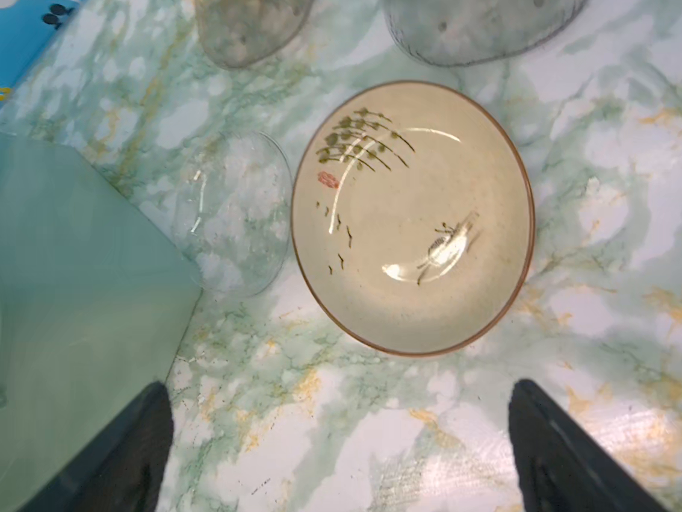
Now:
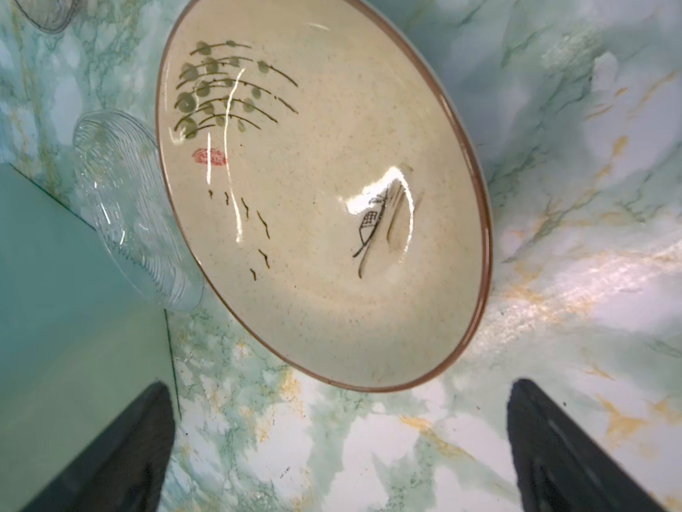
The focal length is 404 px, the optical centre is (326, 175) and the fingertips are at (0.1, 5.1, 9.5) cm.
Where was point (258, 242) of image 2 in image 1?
[340, 248]
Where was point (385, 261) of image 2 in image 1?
[441, 273]
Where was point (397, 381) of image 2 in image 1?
[439, 347]
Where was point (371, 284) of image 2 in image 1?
[425, 288]
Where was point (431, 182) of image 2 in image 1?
[490, 224]
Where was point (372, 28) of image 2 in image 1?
[493, 131]
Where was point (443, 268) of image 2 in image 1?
[486, 278]
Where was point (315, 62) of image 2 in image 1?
[432, 141]
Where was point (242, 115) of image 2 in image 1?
[364, 160]
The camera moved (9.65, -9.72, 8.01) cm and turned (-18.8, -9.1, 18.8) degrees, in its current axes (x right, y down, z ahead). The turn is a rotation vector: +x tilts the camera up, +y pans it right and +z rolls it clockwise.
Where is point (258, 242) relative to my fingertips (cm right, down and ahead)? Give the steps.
Same point in image 1: (340, 248)
Lens distortion: small
Without the rotation = (340, 248) rotated by (18.8, 9.1, -18.8) degrees = (406, 97)
Shift in x = 406 - 258 = 148 px
Pixels from centre = 406 - 326 = 80 px
Depth = (focal length × move right - pixels from centre × move ahead) / shift = (404 × 9.65 - 80 × 8.01) / 148 = (3898.6 - 640.8) / 148 = 3257.8 / 148 = 22.0 cm
Right of the camera ≈ -3.7 cm
Down from the camera ≈ 3.4 cm
From the fingertips = (right, down, depth) - fingertips = (-3.7, 3.4, 22.0) - (0.1, 5.1, 9.5) = (-3.8, -1.7, 12.5) cm
Would the fingertips close on that exact spot? no
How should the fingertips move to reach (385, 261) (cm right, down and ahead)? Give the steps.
Same point in image 1: (441, 273)
Lens distortion: small
Without the rotation = (441, 273) rotated by (18.8, 9.1, -18.8) degrees = (517, 87)
Shift in y = 87 - 261 = -174 px
Pixels from centre = 87 - 175 = -88 px
Depth = (focal length × move down - pixels from centre × move ahead) / shift = (404 × (-9.72) - (-88) × 8.01) / (-174) = (-3926.88 - (-704.88)) / (-174) = -3222 / (-174) = 18.5 cm
Right of the camera ≈ 2.7 cm
Down from the camera ≈ 3.7 cm
From the fingertips = (right, down, depth) - fingertips = (2.7, 3.7, 18.5) - (0.1, 5.1, 9.5) = (2.6, -1.4, 9.0) cm
Would the fingertips close on that exact spot? no
